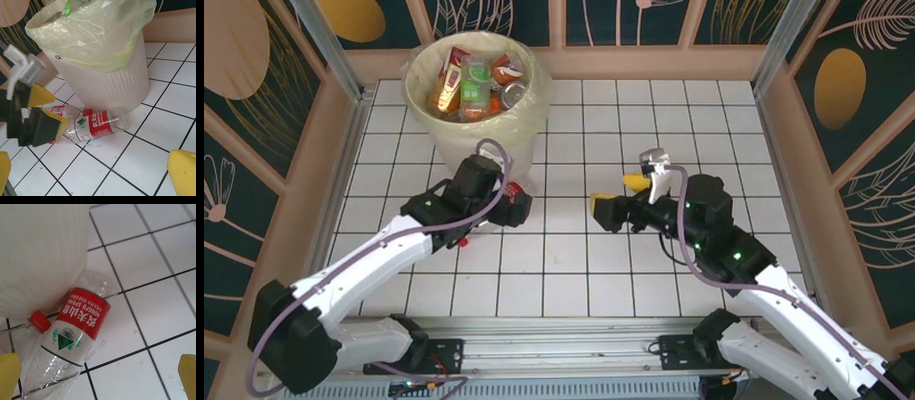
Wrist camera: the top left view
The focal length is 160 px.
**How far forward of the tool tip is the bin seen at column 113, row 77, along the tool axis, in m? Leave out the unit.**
0.275

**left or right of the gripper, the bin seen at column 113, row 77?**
right

